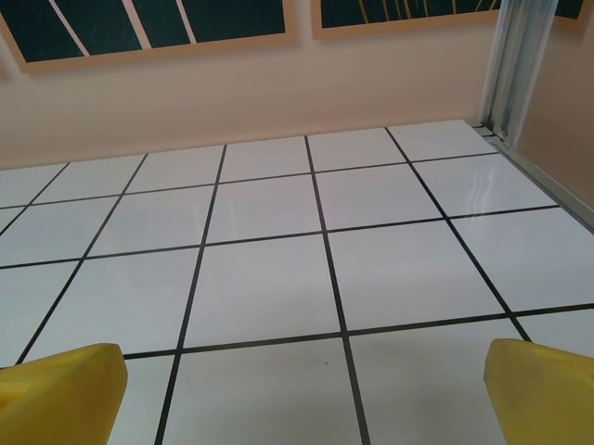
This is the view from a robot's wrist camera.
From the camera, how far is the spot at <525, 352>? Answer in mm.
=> 79
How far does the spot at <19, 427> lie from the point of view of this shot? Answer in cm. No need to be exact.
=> 6
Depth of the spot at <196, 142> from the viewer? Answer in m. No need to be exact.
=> 0.49
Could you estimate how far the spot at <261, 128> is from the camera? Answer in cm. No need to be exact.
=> 48
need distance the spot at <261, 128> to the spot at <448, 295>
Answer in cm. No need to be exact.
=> 34
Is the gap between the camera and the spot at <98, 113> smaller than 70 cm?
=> Yes
